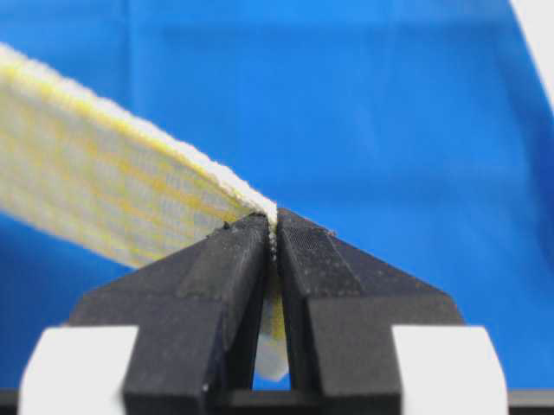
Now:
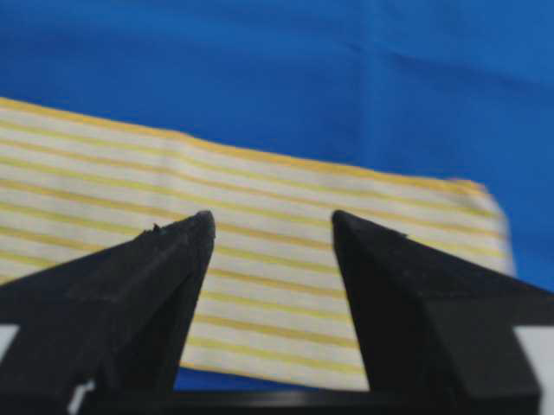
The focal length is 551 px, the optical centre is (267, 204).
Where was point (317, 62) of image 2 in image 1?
[91, 52]
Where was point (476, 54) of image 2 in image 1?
[259, 12]
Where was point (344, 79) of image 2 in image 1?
[122, 65]
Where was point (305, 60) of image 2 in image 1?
[78, 53]
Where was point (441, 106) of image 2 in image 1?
[227, 72]
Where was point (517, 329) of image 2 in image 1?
on the gripper
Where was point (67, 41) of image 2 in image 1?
out of view
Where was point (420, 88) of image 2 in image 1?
[204, 58]
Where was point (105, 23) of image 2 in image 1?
out of view
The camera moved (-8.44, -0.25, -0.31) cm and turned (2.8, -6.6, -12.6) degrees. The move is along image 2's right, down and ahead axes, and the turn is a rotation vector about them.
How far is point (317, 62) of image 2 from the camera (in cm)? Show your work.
Match in image 1: (91, 52)
Lens distortion: small
With the camera's turn undone = (91, 52) rotated by (-2.8, 6.6, 12.6) degrees = (193, 58)
Disparity in x = 193 - 317 = -124 px
Pixels from centre = 193 - 267 = -74 px
Depth = (focal length × move right - pixels from centre × move ahead) / disparity = (551 × (-8.44) - (-74) × (-0.31)) / (-124) = (-4650.44 - 22.94) / (-124) = -4673.38 / (-124) = 37.7 cm
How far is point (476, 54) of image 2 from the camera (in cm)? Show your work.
Match in image 1: (259, 12)
Lens distortion: small
With the camera's turn undone = (259, 12) rotated by (-2.8, 6.6, 12.6) degrees = (361, 50)
Disparity in x = 361 - 476 = -115 px
Pixels from centre = 361 - 267 = 94 px
Depth = (focal length × move right - pixels from centre × move ahead) / disparity = (551 × (-8.44) - 94 × (-0.31)) / (-115) = (-4650.44 - (-29.14)) / (-115) = -4621.3 / (-115) = 40.2 cm
